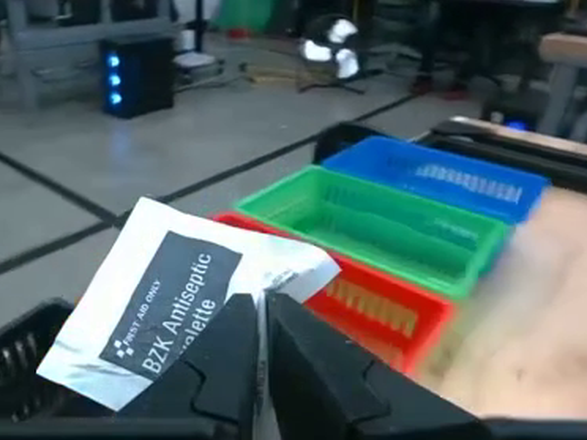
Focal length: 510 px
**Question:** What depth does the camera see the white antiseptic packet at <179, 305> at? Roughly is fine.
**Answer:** 4in

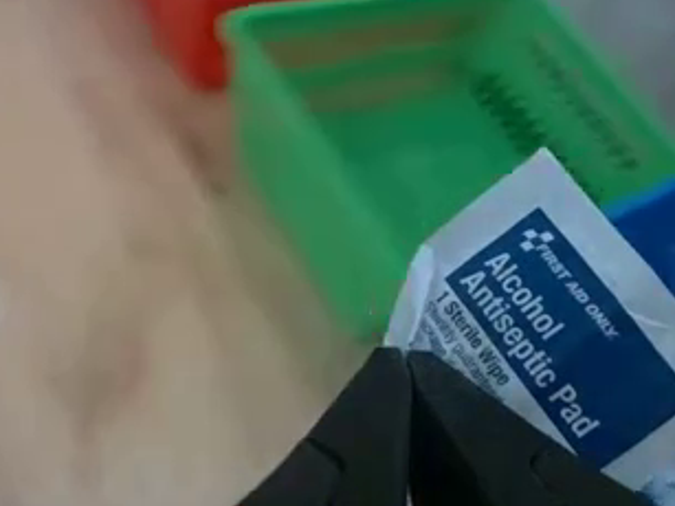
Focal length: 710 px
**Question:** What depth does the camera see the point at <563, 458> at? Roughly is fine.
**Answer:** 3in

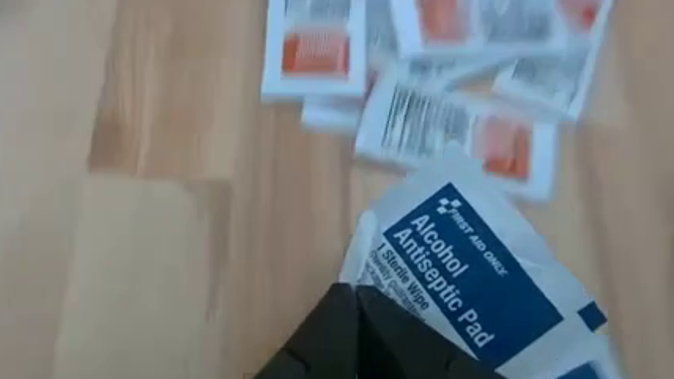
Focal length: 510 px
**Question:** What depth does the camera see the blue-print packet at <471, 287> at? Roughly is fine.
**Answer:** 6in

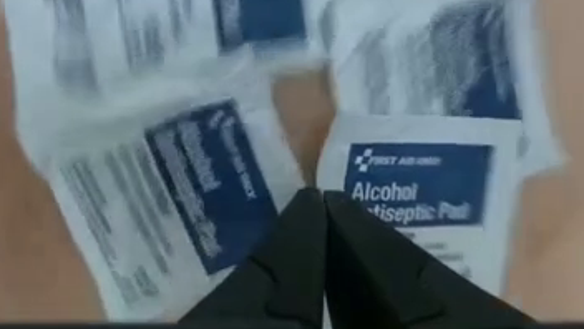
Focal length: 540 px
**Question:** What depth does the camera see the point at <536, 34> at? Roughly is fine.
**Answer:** 5in

